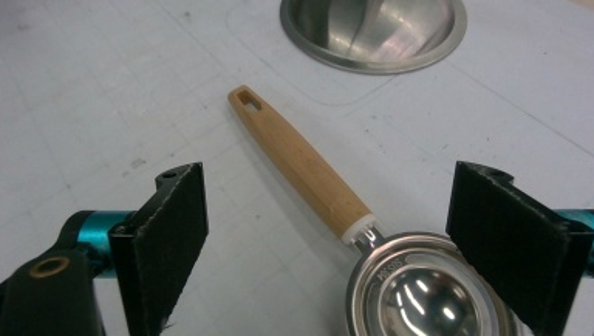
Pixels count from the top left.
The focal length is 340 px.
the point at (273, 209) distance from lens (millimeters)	185
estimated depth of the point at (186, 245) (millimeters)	86
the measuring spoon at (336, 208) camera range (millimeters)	166
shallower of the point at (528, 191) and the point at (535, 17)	point at (528, 191)
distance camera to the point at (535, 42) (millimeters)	249
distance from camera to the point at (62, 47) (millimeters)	260
